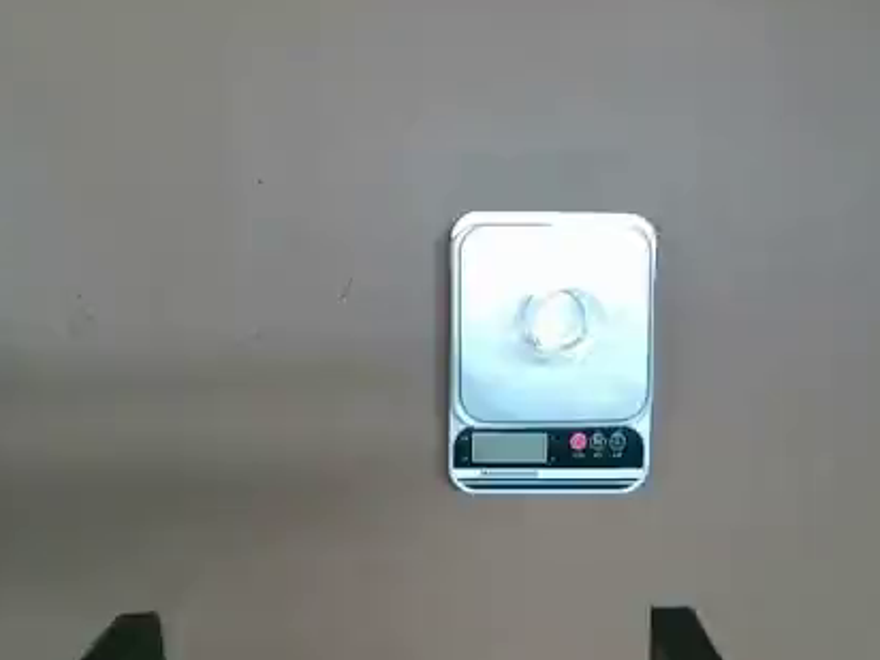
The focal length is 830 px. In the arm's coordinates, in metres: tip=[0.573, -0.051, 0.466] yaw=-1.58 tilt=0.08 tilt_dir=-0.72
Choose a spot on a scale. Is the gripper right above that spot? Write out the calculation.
Scale: pixel (547, 447)
Where the gripper would land: (419, 362)
Offset right in the picture ≈ 0.092 m
Offset up in the picture ≈ -0.060 m
Picture right, in the arm's axes = (cos(yaw), sin(yaw)) = (cos(-1.58), sin(-1.58)) = (-0.009, -1.000)
Picture up, in the arm's axes = (-sin(yaw), cos(yaw)) = (1.000, -0.009)
Move = offset right × picture right + offset up × picture up = 0.092 × (-0.009, -1.000) + (-0.060) × (1.000, -0.009) = (-0.061, -0.091) m
Goal = tip + move = (0.573, -0.051) + (-0.061, -0.091) = (0.512, -0.142) m
Length of the move = √((-0.061)² + (-0.091)²) = 0.110 m
Lined up (within 0.02 m)? 0.110 ≥ 0.02, so no
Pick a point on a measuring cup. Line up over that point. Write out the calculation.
Measuring cup: pixel (558, 321)
Where the gripper would land: (419, 362)
Offset right in the picture ≈ 0.098 m
Offset up in the picture ≈ 0.032 m
Picture right, in the arm's axes = (cos(yaw), sin(yaw)) = (cos(-1.58), sin(-1.58)) = (-0.009, -1.000)
Picture up, in the arm's axes = (-sin(yaw), cos(yaw)) = (1.000, -0.009)
Move = offset right × picture right + offset up × picture up = 0.098 × (-0.009, -1.000) + 0.032 × (1.000, -0.009) = (0.031, -0.098) m
Goal = tip + move = (0.573, -0.051) + (0.031, -0.098) = (0.604, -0.149) m
Length of the move = √(0.031² + (-0.098)²) = 0.103 m
Already lined up (within 0.02 m)? 0.103 ≥ 0.02, so no
